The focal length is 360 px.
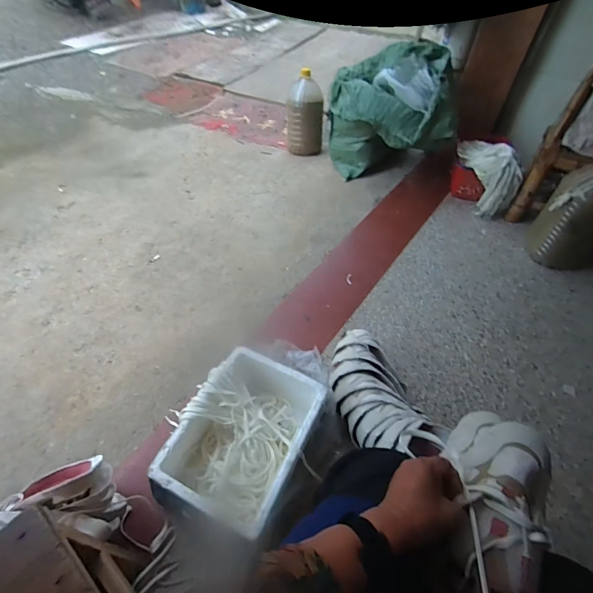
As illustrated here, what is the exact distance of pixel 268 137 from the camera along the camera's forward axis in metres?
2.305

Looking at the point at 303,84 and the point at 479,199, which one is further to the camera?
the point at 303,84

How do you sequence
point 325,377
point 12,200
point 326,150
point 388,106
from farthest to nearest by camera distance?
point 326,150 → point 12,200 → point 388,106 → point 325,377

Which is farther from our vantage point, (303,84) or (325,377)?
(303,84)

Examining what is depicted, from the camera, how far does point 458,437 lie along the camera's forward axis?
57.7 centimetres

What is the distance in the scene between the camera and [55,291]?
1336 millimetres

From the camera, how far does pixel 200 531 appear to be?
30.50 inches

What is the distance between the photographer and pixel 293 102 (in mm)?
1929

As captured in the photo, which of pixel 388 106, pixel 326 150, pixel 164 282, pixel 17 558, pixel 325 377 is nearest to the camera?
pixel 17 558

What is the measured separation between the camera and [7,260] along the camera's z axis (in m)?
1.437

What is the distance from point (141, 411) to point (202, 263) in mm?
615

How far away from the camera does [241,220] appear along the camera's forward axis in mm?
1603

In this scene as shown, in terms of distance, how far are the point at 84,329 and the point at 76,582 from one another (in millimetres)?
939

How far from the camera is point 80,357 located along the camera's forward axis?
1.119 m

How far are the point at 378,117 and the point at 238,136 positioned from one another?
3.499 feet

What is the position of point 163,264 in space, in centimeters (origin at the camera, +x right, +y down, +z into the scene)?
(-52.0, -12.6, 142.3)

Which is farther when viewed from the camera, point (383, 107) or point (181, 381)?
point (383, 107)

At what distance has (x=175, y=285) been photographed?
1.331 metres

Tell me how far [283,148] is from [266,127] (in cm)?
36.0

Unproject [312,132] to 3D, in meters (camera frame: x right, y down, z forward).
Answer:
(0.088, -0.918, 2.032)

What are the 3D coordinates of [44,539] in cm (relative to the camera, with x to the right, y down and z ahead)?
(-29.8, 28.8, 43.1)

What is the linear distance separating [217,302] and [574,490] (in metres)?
1.130

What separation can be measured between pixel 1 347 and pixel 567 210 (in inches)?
76.24
